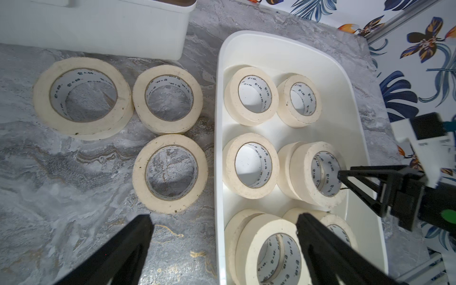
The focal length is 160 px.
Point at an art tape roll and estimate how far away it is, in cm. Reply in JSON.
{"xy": [73, 71], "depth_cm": 23.7}
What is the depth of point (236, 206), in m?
0.308
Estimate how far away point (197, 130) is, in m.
0.315
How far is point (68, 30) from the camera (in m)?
0.225
